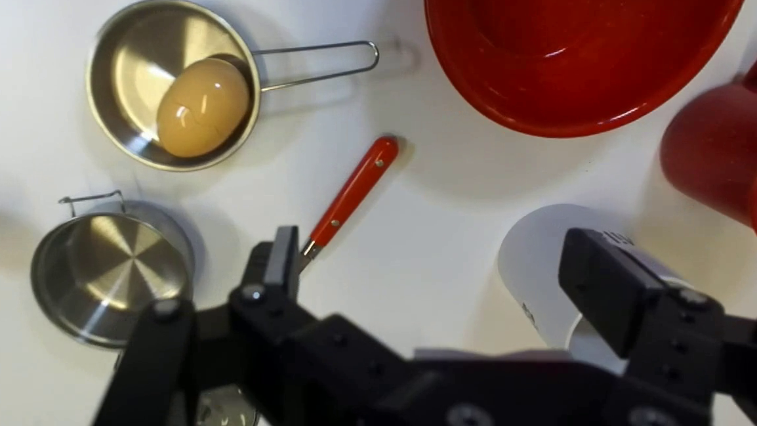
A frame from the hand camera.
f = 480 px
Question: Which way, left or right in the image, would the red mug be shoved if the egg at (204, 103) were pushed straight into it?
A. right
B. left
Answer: A. right

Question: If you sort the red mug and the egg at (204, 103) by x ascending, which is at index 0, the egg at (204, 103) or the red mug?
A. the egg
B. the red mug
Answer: A. the egg

